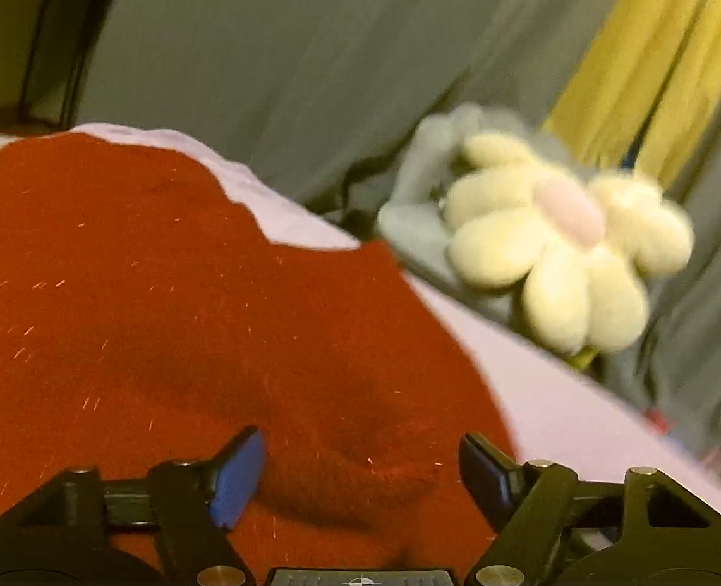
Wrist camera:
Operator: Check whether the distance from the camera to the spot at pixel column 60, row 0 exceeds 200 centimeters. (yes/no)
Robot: no
